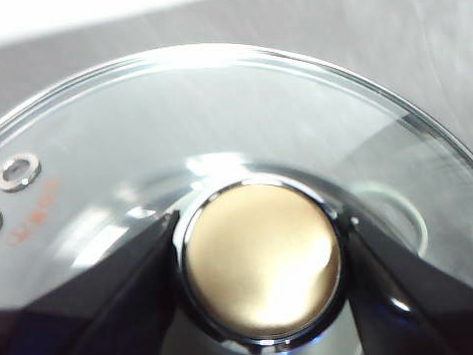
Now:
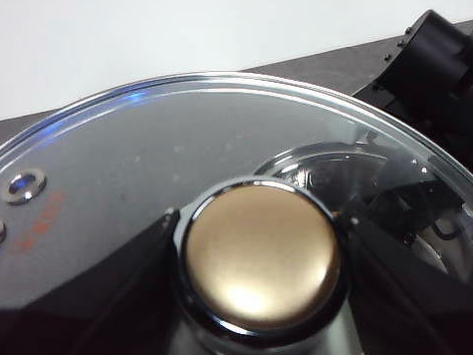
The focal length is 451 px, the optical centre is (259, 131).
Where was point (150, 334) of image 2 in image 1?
on the gripper
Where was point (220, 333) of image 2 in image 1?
moved
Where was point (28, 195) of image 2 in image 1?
moved
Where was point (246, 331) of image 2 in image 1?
moved
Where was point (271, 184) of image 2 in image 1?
moved
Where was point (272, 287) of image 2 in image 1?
moved
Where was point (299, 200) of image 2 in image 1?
moved
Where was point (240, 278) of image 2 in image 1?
moved
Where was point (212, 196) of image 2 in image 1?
moved
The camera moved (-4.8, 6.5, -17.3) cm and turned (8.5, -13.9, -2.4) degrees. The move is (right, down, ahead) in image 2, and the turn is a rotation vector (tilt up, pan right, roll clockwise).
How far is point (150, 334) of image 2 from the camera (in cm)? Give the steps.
Match in image 1: it moves with the camera, so can't triangulate
Estimated depth ≈ 9.9 cm
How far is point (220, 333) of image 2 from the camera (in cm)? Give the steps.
Match in image 1: it moved, so can't triangulate
Estimated depth ≈ 9.4 cm
